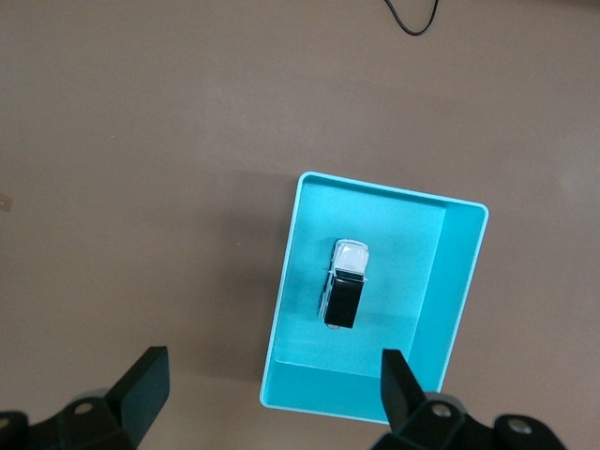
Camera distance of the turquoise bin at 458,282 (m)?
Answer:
~0.482m
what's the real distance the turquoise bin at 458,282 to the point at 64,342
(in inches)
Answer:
~23.8in
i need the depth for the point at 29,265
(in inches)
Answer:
~21.6in
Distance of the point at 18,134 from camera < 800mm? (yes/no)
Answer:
Yes
